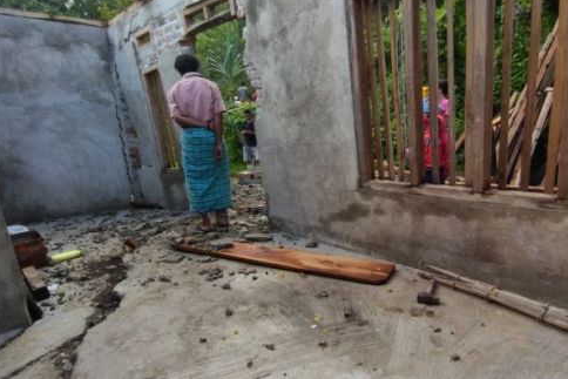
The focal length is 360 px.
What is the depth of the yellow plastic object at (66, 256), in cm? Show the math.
Edges: (50, 260), (83, 252)
True size parallel to the image plane ≈ 36.2 cm
Size in pixels = √((83 - 50)² + (260 - 252)²) = 34 px
Distance from the camera = focal length × true size / size in pixels = 360 × 36.2 / 34 = 383.3 cm
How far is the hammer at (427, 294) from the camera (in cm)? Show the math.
Edges: (431, 279), (431, 306)
True size parallel to the image plane ≈ 17.7 cm
Size in pixels = 306 - 279 = 27 px
Distance from the camera = focal length × true size / size in pixels = 360 × 17.7 / 27 = 236.0 cm
